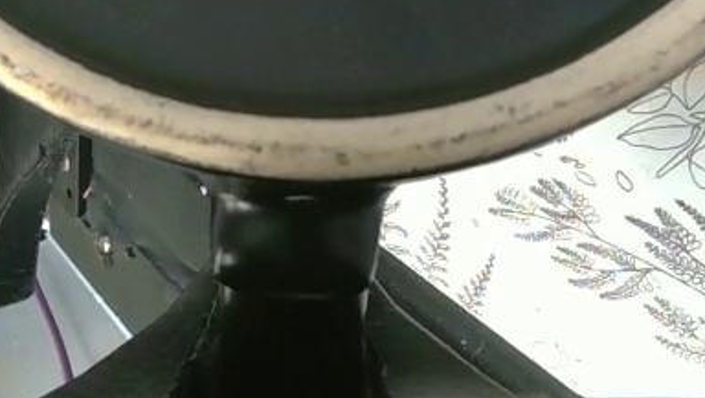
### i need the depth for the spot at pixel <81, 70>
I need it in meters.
0.060

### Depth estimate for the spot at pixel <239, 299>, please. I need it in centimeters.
10.5

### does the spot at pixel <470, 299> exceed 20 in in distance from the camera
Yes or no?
no

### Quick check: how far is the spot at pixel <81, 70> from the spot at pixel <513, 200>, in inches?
6.9

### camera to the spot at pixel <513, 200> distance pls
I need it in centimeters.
22.2

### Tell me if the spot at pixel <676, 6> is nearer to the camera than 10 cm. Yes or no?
yes

